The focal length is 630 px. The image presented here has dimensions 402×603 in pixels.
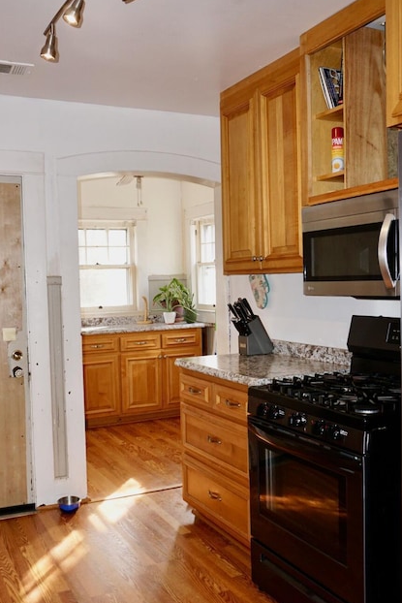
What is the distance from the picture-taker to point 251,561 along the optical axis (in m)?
2.92

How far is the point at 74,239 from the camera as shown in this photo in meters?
4.02

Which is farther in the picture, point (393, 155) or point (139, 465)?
point (139, 465)

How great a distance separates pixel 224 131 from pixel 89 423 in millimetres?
3266

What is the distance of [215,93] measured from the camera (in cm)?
386

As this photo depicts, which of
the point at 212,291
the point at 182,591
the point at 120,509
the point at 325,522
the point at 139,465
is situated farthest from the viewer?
the point at 212,291

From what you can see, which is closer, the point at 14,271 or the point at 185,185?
the point at 14,271

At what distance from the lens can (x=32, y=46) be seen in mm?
3027

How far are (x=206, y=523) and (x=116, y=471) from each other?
1.30 m

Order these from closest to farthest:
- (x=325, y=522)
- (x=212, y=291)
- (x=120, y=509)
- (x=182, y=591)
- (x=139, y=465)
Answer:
(x=325, y=522) → (x=182, y=591) → (x=120, y=509) → (x=139, y=465) → (x=212, y=291)

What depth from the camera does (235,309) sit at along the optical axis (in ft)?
12.4

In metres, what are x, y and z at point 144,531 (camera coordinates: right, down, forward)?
(-0.32, 1.31, 3.52)

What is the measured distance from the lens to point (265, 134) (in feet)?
11.1

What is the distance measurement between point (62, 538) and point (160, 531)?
0.55m

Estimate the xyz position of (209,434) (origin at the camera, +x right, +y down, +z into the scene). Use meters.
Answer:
(0.05, 0.71, 3.35)

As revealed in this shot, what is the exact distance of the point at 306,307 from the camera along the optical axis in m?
3.62

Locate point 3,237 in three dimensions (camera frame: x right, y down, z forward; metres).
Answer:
(-1.22, -0.39, 3.85)

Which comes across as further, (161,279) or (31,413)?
(161,279)

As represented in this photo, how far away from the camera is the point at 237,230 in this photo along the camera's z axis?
3.67m

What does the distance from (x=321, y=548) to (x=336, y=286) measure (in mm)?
1104

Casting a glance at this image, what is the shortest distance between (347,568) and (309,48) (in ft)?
7.34

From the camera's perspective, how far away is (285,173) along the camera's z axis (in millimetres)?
3258

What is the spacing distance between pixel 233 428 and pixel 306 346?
77 cm
